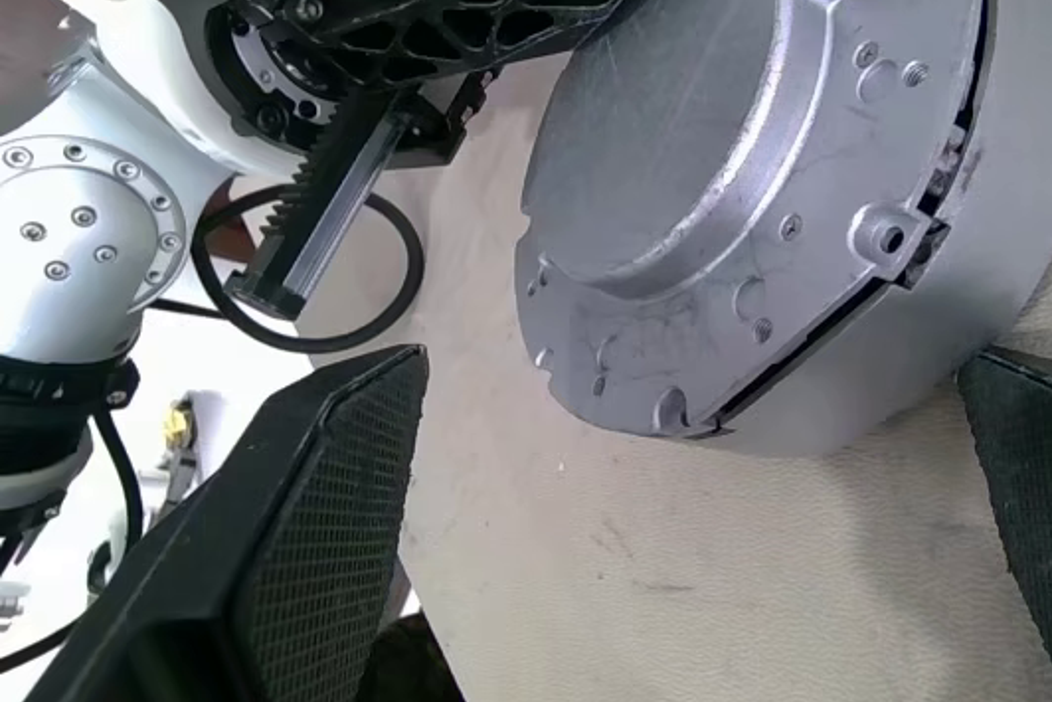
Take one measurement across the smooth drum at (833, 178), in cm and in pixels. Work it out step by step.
Actual size: about 6.9 cm
Edges: (613, 22), (1019, 311)
Size in the image = sqrt((1019 - 613)^2 + (311 - 22)^2) = 498 px
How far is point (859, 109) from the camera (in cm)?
8.6
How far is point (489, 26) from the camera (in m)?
0.121
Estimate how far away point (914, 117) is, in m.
0.081
